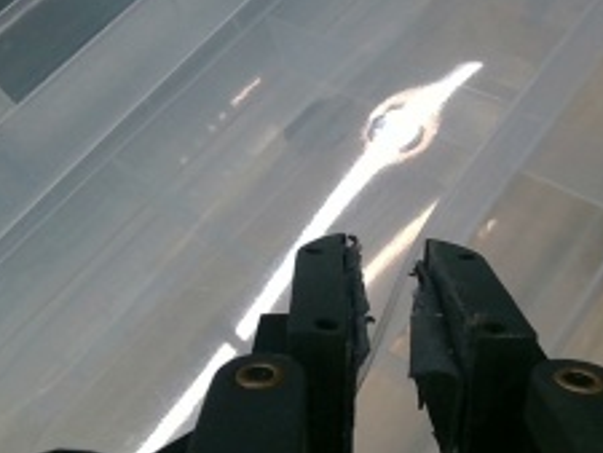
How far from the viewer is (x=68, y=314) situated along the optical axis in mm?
305

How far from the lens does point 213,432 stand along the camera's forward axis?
0.06 metres

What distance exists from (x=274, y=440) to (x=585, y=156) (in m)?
0.31

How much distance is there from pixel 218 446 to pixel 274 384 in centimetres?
1.2

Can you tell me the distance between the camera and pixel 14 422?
0.920 ft

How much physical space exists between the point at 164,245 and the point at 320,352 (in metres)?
0.25

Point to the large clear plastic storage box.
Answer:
[103, 167]

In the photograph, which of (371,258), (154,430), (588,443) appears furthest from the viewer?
(371,258)

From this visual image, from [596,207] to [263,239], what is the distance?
0.581 ft

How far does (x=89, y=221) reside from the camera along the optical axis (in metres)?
0.33

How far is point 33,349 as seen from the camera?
298 millimetres

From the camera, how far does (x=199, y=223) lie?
31.8cm

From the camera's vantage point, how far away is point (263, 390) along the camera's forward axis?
69 mm

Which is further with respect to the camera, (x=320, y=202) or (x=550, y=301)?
(x=320, y=202)

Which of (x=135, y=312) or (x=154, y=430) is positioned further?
(x=135, y=312)

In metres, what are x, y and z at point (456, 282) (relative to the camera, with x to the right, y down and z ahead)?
(0.025, 0.009, 0.091)

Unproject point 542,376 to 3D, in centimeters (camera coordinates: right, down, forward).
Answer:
(3.0, 1.9, 7.0)

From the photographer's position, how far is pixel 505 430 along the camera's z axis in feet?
0.25
